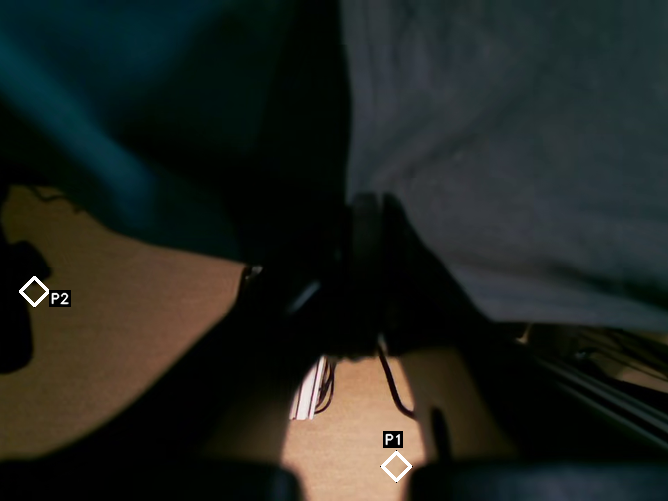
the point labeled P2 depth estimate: 766 millimetres.
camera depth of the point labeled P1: 1051 millimetres.
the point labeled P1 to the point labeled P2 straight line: 964 millimetres.
